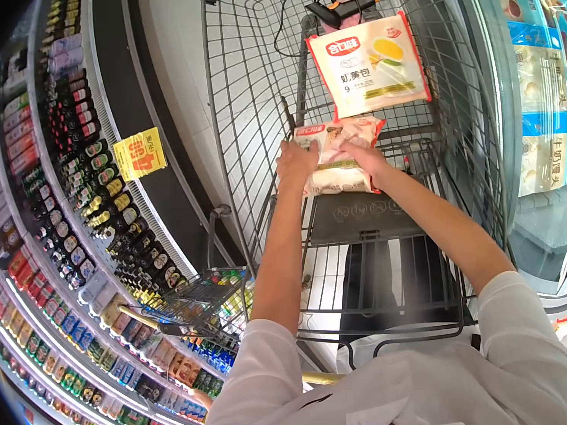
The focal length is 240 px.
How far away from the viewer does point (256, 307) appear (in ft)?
1.077

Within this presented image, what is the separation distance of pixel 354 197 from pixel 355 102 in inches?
8.72

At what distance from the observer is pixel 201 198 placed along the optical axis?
1.412m

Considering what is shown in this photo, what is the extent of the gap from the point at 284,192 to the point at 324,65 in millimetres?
315

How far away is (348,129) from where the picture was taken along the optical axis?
1.623ft

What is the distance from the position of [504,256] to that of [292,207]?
338 mm

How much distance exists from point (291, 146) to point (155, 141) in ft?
2.845

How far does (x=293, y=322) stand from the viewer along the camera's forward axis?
1.089 feet

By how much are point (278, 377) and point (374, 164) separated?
37.6 centimetres

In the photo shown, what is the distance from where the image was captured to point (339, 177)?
0.465 metres

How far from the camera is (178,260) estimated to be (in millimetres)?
1327

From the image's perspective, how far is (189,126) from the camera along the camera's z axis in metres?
1.250

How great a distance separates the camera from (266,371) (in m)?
0.226

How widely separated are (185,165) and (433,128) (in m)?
1.341

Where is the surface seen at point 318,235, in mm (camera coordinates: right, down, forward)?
(74, 49, 500)

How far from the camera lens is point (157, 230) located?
4.029ft

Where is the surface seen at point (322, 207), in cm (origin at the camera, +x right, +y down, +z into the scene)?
(9.0, -1.2, 54.3)

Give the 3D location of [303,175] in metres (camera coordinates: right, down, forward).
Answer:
(0.037, -0.067, 0.426)
